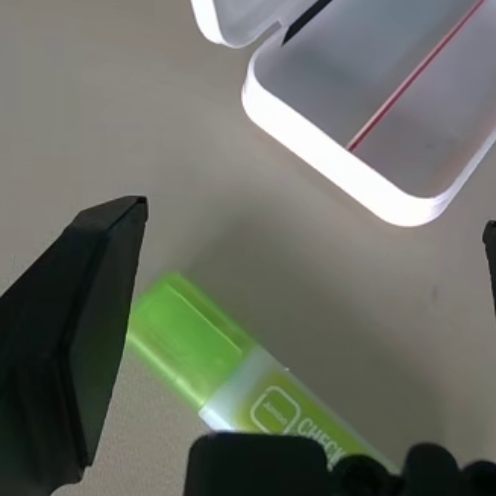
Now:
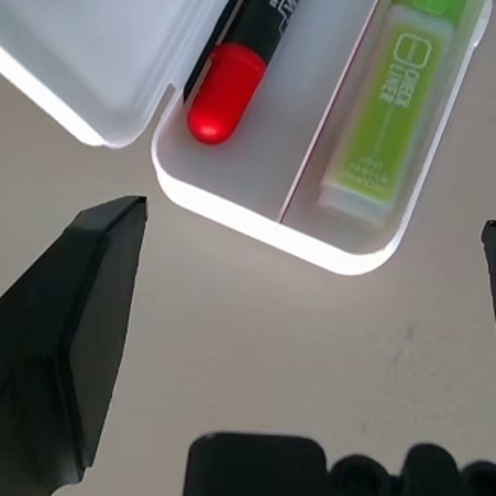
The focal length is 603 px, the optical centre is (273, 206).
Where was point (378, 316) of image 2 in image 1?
[414, 266]
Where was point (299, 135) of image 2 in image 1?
[376, 97]
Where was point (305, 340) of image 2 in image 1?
[342, 266]
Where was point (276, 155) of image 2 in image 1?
[353, 105]
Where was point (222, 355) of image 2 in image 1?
[260, 255]
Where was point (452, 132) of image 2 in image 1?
out of view
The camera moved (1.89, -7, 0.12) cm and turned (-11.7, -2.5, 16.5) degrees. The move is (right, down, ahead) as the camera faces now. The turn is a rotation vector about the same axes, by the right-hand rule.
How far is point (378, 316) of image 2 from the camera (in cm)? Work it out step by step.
Same point in image 1: (414, 266)
Lens distortion: small
Without the rotation = (414, 266) rotated by (11.7, 2.5, -16.5) degrees = (437, 97)
Shift in y = 97 - 316 = -219 px
Pixels from centre = 97 - 206 = -109 px
Depth = (focal length × move down - pixels from centre × move ahead) / shift = (603 × (-7) - (-109) × 0.12) / (-219) = (-4221 - (-13.08)) / (-219) = -4207.92 / (-219) = 19.2 cm
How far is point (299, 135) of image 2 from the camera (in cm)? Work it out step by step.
Same point in image 1: (376, 97)
Lens distortion: small
Without the rotation = (376, 97) rotated by (11.7, 2.5, -16.5) degrees = (354, -68)
Shift in y = -68 - 135 = -203 px
Pixels from centre = -68 - 206 = -274 px
Depth = (focal length × move down - pixels from centre × move ahead) / shift = (603 × (-7) - (-274) × 0.12) / (-203) = (-4221 - (-32.88)) / (-203) = -4188.12 / (-203) = 20.6 cm
